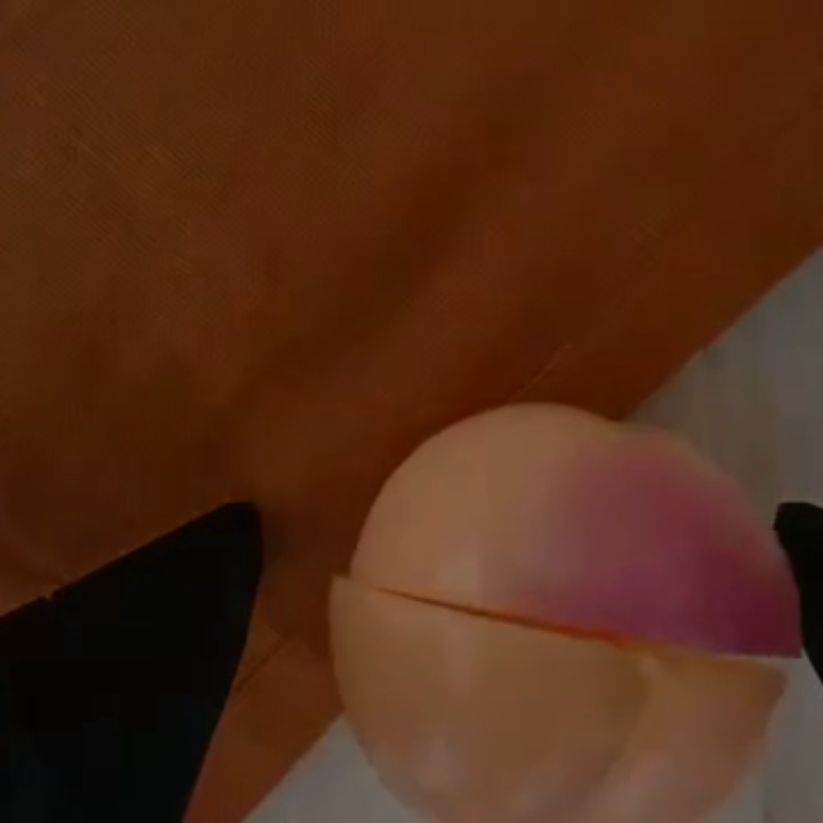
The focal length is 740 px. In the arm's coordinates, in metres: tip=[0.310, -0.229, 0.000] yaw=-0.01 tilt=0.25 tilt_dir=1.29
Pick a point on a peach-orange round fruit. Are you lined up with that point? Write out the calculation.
Peach-orange round fruit: pixel (563, 613)
Spot straight below the gripper: (521, 547)
Offset right in the picture ≈ -0.002 m
Offset up in the picture ≈ 0.003 m
Picture right, in the arm's axes = (cos(yaw), sin(yaw)) = (cos(-0.01), sin(-0.01)) = (1.000, -0.010)
Picture up, in the arm's axes = (-sin(yaw), cos(yaw)) = (0.010, 1.000)
Move = offset right × picture right + offset up × picture up = -0.002 × (1.000, -0.010) + 0.003 × (0.010, 1.000) = (-0.002, 0.003) m
Goal = tip + move = (0.310, -0.229) + (-0.002, 0.003) = (0.308, -0.226) m
Distance to move = √((-0.002)² + 0.003²) = 0.004 m
Lined up (within 0.02 m)? 0.004 < 0.02, so yes
